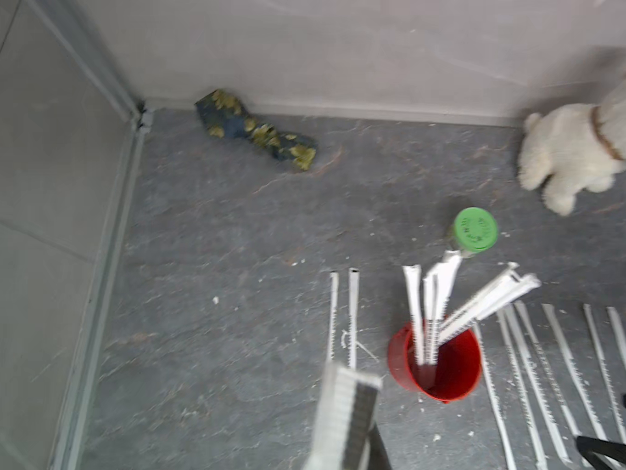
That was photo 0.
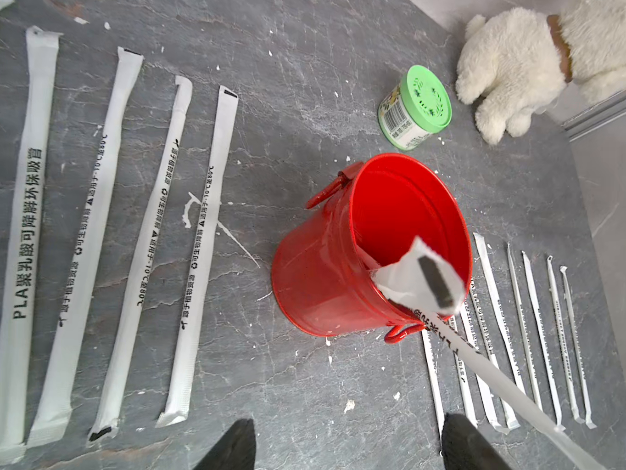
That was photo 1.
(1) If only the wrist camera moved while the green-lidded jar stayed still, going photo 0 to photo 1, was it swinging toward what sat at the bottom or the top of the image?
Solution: the bottom
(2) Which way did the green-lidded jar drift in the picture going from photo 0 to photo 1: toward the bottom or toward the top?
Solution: toward the top
